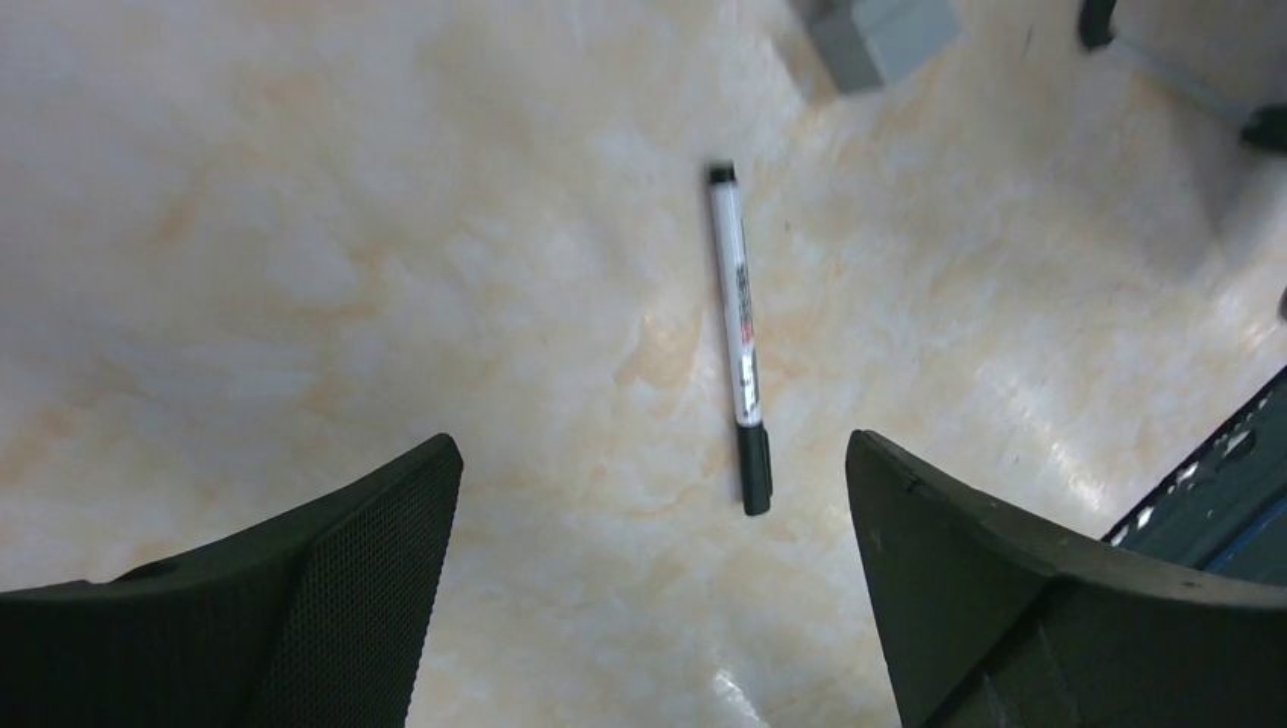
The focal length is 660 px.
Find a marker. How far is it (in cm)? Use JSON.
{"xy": [726, 196], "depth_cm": 24.0}
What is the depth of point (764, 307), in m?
0.26
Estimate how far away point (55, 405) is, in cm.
21.3
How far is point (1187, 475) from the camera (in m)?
0.34
